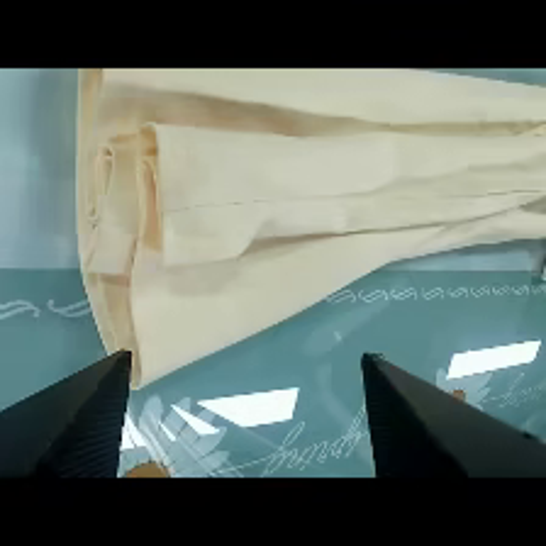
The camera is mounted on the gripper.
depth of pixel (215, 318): 28.3 centimetres.
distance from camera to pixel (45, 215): 24.4 centimetres.
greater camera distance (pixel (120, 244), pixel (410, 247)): Pixel (410, 247).
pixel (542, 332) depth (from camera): 59.0 centimetres.
